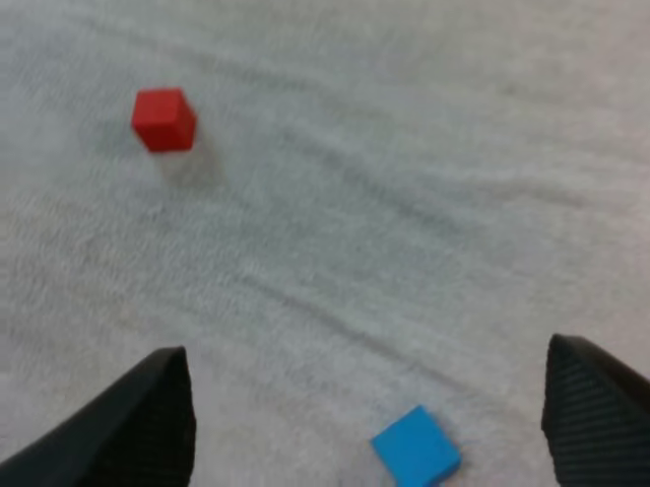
### A hand reaching in from which edge of the photo is more likely to knock the red cube at [164, 121], left or right? Format: JSON
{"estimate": "left"}

### If someone looked at this image through the back of the sheet, on which side of the red cube at [164, 121] would they see the blue cube at [413, 448], right or left? Format: JSON
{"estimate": "left"}

